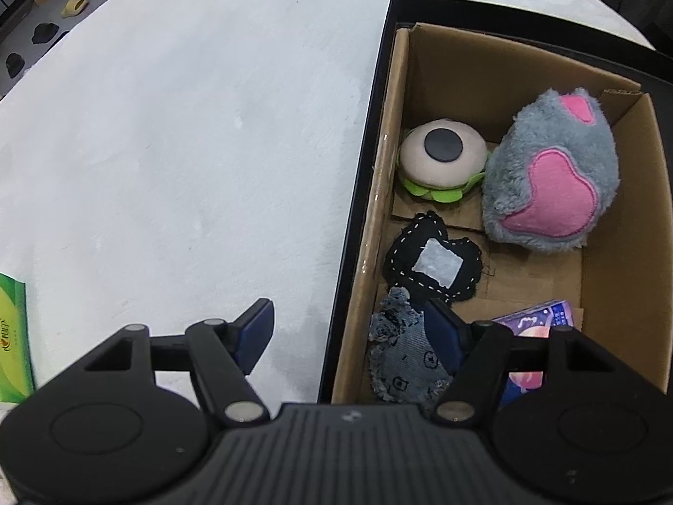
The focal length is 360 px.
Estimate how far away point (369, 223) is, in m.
0.14
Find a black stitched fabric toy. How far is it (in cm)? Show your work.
Pixel: (431, 264)
Edge pixels: (398, 236), (470, 297)
Apparent span = √((470 − 398)² + (297 − 236)²) = 94 px
Actual span ≈ 5.8 cm
Depth = focal length × actual span ÷ apparent span = 360 × 5.8 ÷ 94 = 22.2 cm
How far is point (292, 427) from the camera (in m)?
0.06
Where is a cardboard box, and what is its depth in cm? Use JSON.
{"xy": [474, 78], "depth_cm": 19.3}
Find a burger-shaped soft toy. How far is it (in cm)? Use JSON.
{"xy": [442, 157], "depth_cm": 21.0}
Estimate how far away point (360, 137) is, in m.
0.27
